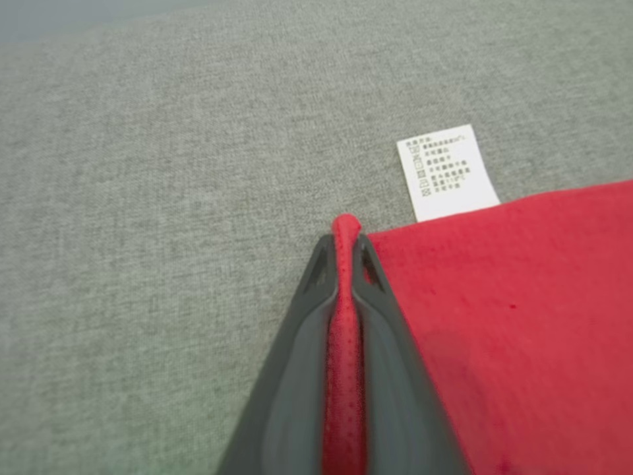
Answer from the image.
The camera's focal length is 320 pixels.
camera to the red cloth seen at x=572, y=317 distance pls
Answer in inches.
=> About 3.1 in.
Say how far the red cloth seen at x=572, y=317 is from the spot at pixel x=251, y=287. Answer in inches.
=> Estimated: 3.3 in.
Give me the depth of the spot at pixel x=447, y=171. Answer in inches.
=> Roughly 3.8 in from the viewpoint.
